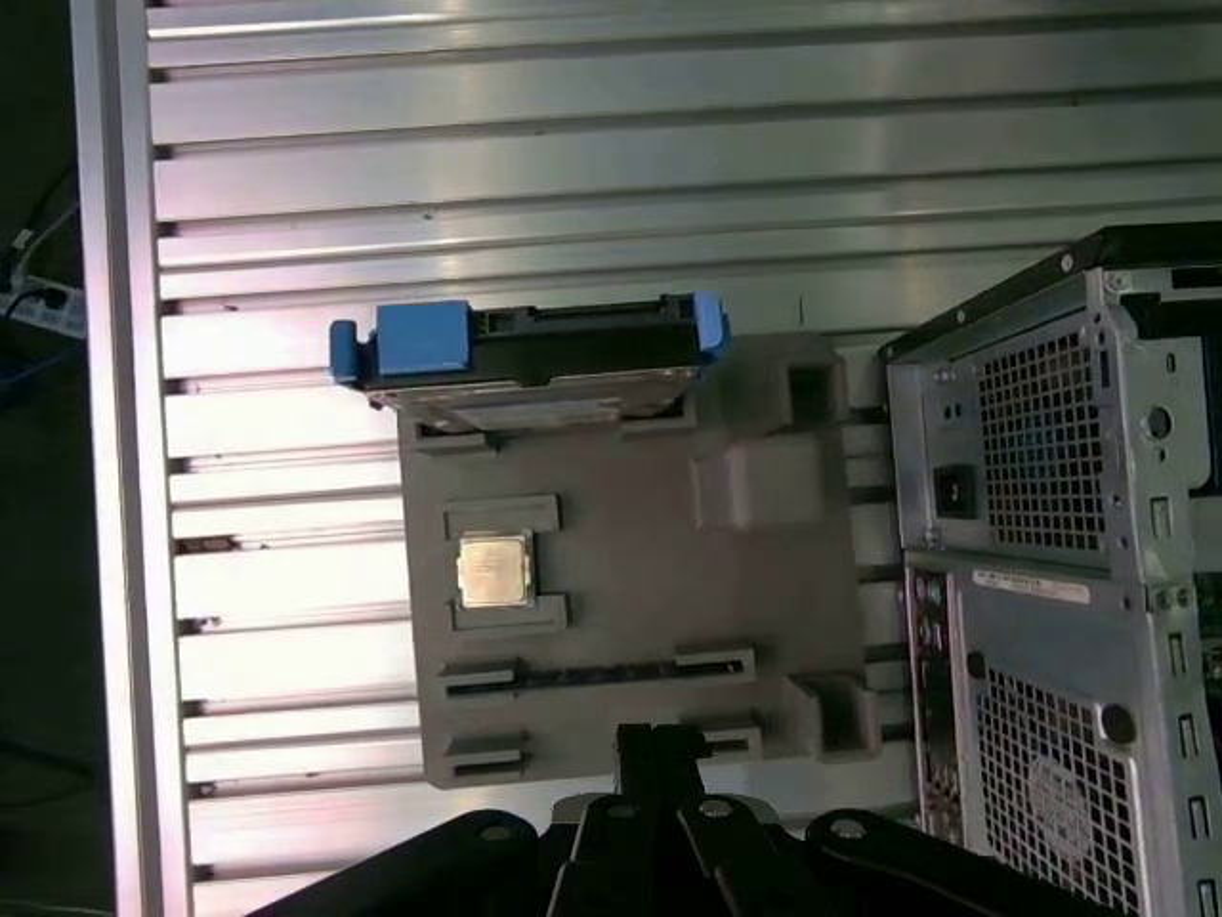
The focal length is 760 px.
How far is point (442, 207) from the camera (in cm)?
38.3
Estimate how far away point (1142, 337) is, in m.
0.214
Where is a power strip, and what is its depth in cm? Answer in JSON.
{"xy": [65, 319], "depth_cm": 117.1}
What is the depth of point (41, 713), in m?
1.170
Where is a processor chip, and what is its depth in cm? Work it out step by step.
Pixel: (493, 562)
Edges: (457, 571), (529, 571)
Apparent span = 529 − 457 = 72 px
Real span ≈ 3.4 cm
Depth = focal length × real span ÷ apparent span = 760 × 3.4 ÷ 72 = 35.9 cm
